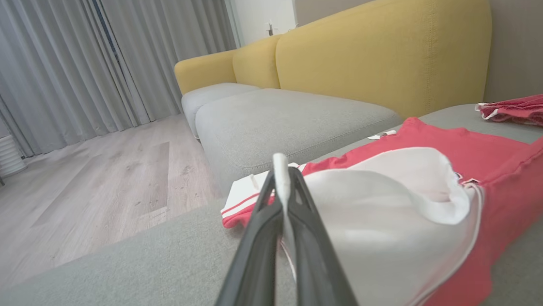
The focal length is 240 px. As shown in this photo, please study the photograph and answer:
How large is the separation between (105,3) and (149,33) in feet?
1.793

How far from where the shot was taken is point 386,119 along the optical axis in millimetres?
676

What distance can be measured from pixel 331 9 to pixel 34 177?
275.8cm

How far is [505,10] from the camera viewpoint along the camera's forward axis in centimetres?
64.5

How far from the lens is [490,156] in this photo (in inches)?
11.64

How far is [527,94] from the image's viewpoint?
25.83 inches

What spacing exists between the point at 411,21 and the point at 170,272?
2.671 feet

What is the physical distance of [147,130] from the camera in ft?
9.428

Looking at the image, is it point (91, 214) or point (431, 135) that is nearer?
point (431, 135)

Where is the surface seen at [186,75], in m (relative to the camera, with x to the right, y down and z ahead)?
(-0.906, -0.828, 2.561)

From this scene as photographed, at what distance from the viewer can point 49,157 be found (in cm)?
269.4

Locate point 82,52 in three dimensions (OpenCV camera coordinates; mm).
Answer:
(-2291, -1224, 2893)

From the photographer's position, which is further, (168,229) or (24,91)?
(24,91)

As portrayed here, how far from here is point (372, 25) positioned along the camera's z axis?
0.772 metres

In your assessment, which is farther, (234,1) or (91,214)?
(234,1)

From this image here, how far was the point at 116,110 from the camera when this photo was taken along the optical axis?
3190 millimetres

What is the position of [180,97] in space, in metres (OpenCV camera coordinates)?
(-1.281, -0.792, 3.413)

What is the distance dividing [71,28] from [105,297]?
3742 millimetres

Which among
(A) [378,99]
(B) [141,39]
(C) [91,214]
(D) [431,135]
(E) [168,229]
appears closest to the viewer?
(E) [168,229]

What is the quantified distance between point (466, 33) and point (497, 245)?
2.366 ft

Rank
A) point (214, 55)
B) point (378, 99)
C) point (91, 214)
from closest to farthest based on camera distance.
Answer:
1. point (378, 99)
2. point (91, 214)
3. point (214, 55)

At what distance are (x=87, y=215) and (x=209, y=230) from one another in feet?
4.228

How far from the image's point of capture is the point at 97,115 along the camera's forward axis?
3.131 m
